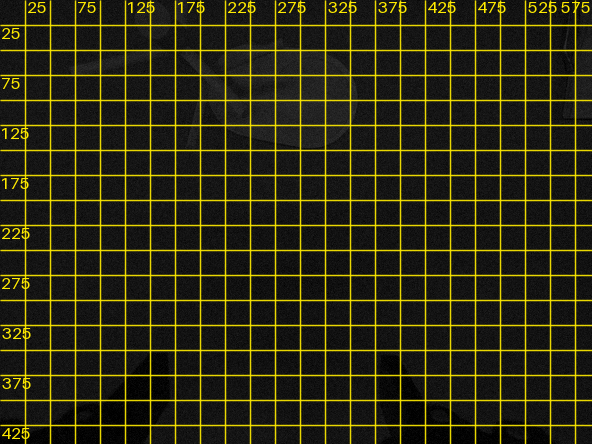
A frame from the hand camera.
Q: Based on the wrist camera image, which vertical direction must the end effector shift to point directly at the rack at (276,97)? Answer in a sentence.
In image space, the end effector points at the rack at (276,97) after moving up.
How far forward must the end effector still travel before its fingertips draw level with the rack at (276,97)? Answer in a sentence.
Depth-wise, along the approach, the rack at (276,97) lies in front of the fingers by 14.5 inches.
